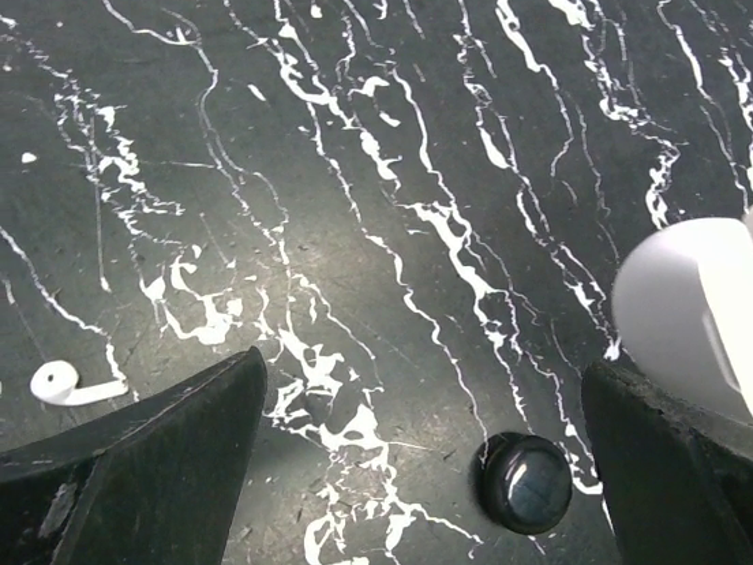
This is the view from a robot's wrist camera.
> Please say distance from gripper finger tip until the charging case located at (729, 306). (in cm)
7.8 cm.
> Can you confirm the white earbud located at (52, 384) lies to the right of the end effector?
No.
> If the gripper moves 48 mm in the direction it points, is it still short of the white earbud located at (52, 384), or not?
No.
